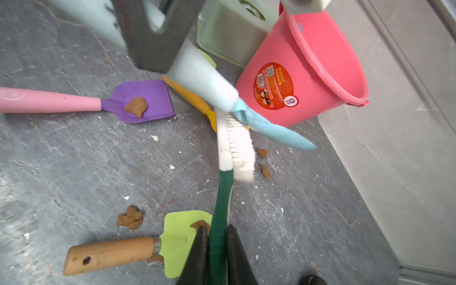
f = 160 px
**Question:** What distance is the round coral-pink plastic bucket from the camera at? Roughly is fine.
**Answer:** 24 centimetres

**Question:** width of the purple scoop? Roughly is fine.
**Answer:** 6 centimetres

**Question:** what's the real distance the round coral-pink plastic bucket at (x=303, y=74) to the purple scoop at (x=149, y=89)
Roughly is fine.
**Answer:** 24 centimetres

